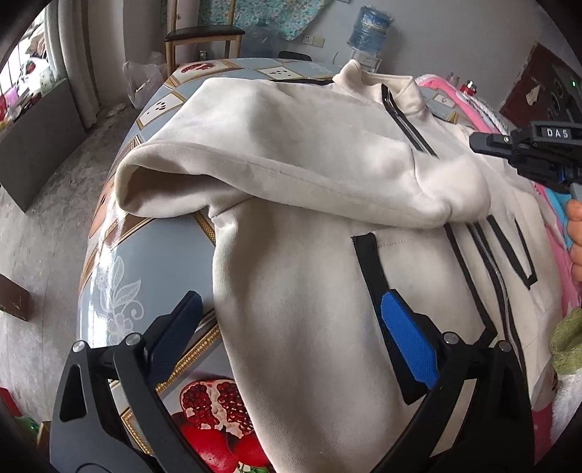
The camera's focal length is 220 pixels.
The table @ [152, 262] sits 5 in from the camera.
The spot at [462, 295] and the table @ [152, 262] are 9 in apart.
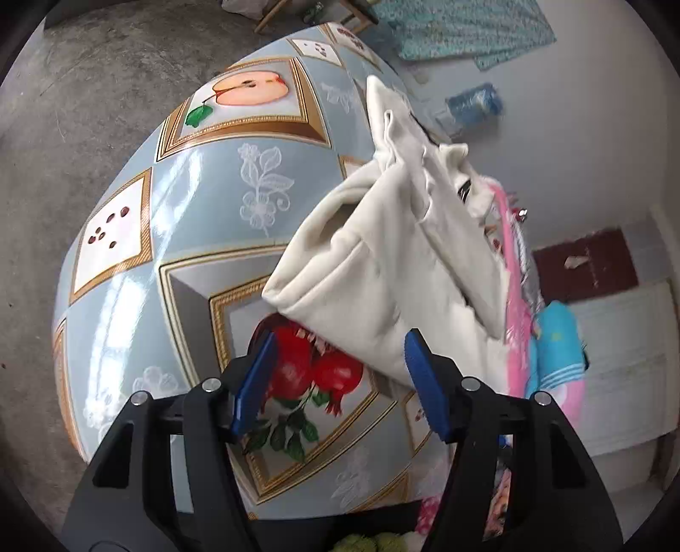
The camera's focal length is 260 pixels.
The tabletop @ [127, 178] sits 5 in from the camera.
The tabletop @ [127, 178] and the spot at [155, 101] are 26 in apart.
